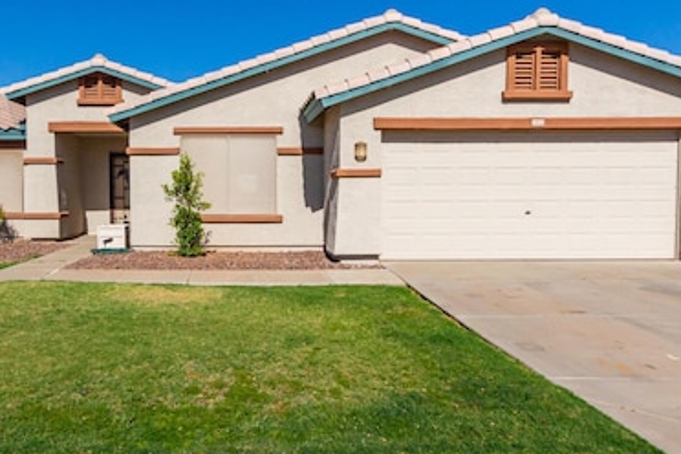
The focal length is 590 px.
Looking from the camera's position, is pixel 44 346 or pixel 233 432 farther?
pixel 44 346

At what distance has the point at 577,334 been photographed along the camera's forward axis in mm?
6707

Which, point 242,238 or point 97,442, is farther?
point 242,238

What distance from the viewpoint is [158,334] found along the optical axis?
237 inches

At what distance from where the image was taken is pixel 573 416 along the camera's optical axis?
436cm

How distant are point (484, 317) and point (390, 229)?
4.78m

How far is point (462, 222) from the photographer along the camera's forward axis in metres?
12.2

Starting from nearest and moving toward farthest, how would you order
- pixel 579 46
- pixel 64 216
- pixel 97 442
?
pixel 97 442 → pixel 579 46 → pixel 64 216

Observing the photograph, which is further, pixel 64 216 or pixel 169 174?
pixel 64 216

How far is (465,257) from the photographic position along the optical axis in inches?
480

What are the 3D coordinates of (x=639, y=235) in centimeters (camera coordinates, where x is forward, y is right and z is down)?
(1265, 573, 15)

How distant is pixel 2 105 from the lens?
688 inches

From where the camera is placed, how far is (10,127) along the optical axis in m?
15.1

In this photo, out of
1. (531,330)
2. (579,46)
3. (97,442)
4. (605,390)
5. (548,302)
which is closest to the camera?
(97,442)

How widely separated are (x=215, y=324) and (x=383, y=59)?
9.94 meters

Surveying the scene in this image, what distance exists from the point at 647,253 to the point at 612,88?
328cm

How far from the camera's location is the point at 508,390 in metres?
4.77

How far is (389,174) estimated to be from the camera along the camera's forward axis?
11833 millimetres

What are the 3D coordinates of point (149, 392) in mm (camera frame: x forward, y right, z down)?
(4364, -1455, 1260)

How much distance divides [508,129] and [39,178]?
1167 centimetres

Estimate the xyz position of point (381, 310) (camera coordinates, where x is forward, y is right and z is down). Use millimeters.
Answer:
(7585, 477, 1035)

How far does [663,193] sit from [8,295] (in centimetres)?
1198

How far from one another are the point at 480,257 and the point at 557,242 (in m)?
1.52
